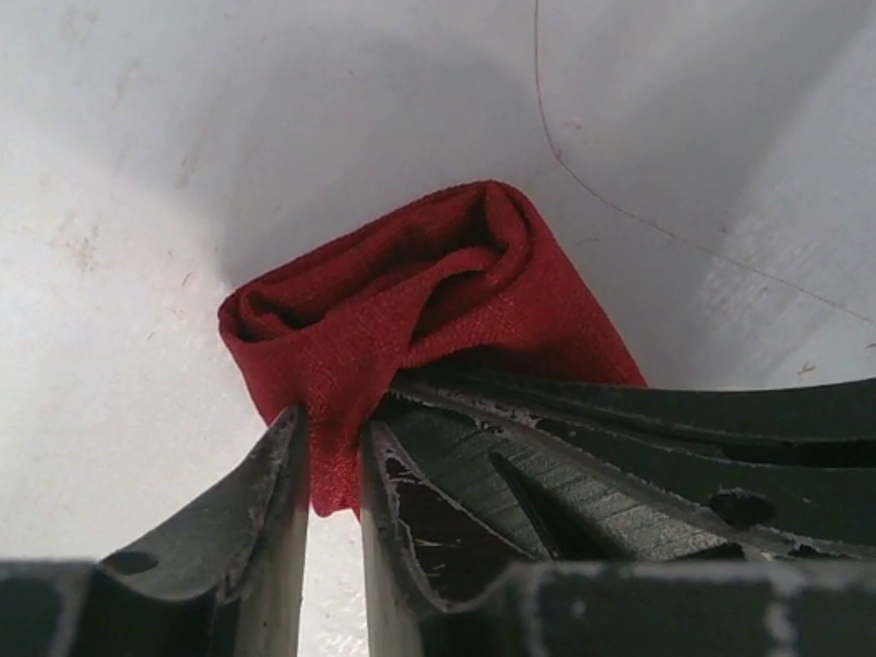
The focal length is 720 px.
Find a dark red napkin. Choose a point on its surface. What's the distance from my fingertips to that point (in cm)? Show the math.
Where the fingertips would meet: pixel (329, 437), depth ≈ 14.9 cm
Dark red napkin: pixel (448, 281), depth ≈ 14.2 cm
Ahead = object depth − fingertip depth = 14.2 − 14.9 = -0.7 cm
Right of the fingertips ≈ 2.4 cm
Down from the fingertips ≈ -3.2 cm
Distance = √(ahead² + right² + down²) = √((-0.7)² + 2.4² + (-3.2)²) = 4.1 cm
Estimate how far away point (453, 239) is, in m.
0.15
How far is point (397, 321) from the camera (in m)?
0.14
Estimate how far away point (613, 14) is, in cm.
13.9
